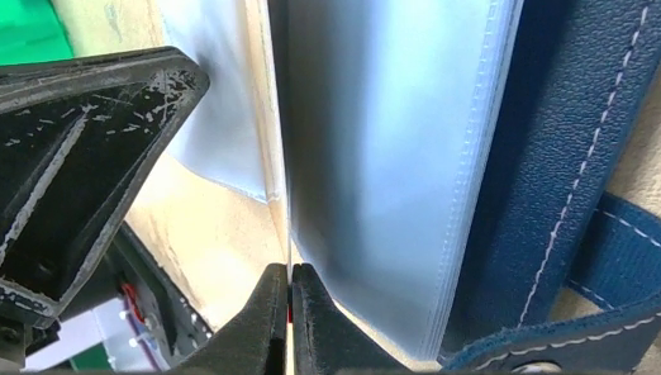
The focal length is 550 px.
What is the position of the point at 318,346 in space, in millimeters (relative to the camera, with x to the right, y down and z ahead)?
(-2, 25, 87)

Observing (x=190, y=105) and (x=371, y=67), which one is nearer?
(x=371, y=67)

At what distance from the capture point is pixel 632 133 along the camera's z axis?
88 mm

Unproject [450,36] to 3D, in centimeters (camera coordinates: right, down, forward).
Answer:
(1.8, -2.3, 8.6)

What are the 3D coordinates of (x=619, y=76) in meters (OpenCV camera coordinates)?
(0.040, -0.015, 0.079)

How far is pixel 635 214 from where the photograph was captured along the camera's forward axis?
3.51 inches

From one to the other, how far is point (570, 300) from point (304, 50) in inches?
2.84

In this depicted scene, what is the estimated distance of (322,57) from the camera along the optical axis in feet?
0.37

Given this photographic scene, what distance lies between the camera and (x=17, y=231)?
5.66 inches

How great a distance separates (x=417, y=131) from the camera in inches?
3.86

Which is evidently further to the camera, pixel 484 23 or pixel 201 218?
pixel 201 218

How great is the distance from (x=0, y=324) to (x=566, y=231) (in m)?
0.14

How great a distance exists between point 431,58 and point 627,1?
2.7cm

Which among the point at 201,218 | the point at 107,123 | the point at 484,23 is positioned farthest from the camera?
the point at 201,218

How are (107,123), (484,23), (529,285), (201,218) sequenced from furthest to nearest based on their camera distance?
(201,218), (107,123), (529,285), (484,23)

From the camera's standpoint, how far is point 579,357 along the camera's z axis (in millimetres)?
83

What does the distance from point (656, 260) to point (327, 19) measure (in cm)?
7.0

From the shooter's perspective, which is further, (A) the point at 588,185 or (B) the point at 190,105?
(B) the point at 190,105

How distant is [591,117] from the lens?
84 millimetres

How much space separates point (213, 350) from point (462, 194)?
4.9 centimetres

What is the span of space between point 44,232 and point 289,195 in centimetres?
7.2

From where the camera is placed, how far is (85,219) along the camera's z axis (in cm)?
15.6

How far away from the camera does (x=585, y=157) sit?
0.283ft
